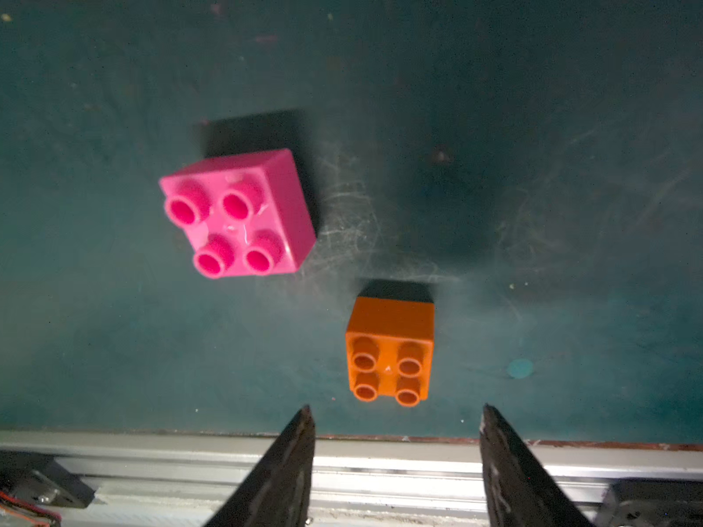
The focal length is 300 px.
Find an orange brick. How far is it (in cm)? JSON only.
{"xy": [389, 335], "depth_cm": 10.5}
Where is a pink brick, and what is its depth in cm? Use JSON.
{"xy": [234, 198], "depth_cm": 8.4}
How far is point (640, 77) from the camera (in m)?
0.075
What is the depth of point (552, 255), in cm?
10.2
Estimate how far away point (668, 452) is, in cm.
15.4
